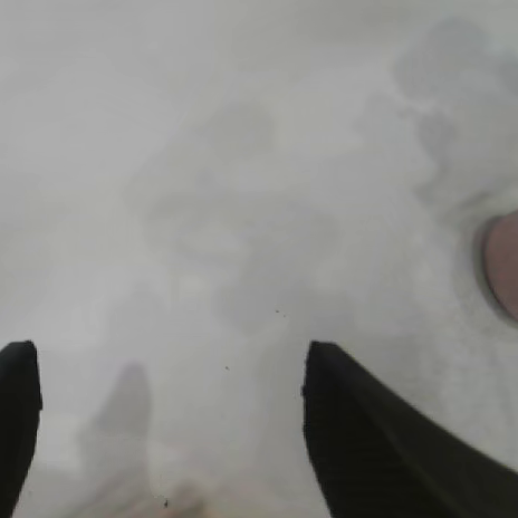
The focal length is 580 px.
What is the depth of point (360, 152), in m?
0.322
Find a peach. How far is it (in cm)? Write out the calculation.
Position in the image: (508, 265)
Edges: (502, 216), (502, 309)
Size in the image = 309 - 216 = 93 px
Physical size ~ 5.2 cm
Distance = focal length * physical size / size in the image = 580 * 5.2 / 93 = 32.4 cm
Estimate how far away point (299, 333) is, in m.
0.273
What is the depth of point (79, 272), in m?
0.254
